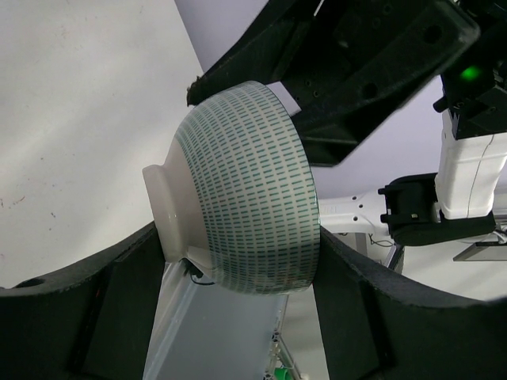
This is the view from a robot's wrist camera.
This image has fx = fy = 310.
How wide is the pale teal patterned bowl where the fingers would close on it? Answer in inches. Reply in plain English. Measured across, the pale teal patterned bowl comes to 2.5 inches.
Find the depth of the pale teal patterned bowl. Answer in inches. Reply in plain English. The z-distance from the camera to the pale teal patterned bowl is 4.6 inches.
